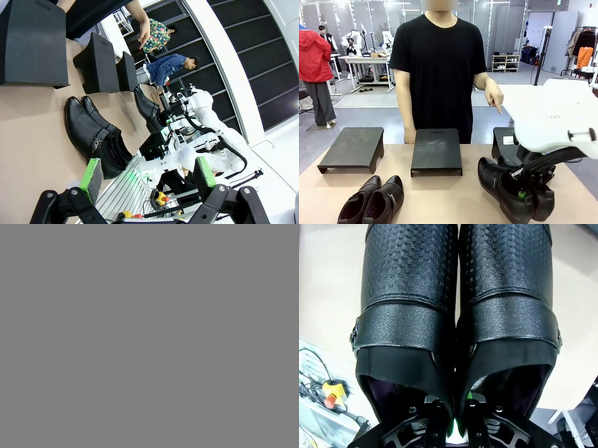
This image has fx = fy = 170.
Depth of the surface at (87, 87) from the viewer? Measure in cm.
61.1 centimetres
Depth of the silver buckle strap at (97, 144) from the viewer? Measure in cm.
43.9 centimetres
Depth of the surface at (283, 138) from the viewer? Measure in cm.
355.2 centimetres
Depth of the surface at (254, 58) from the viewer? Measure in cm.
409.8 centimetres
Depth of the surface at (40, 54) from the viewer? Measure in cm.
32.1 centimetres
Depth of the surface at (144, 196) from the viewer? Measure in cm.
102.3 centimetres
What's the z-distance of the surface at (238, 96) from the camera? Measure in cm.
431.0 centimetres
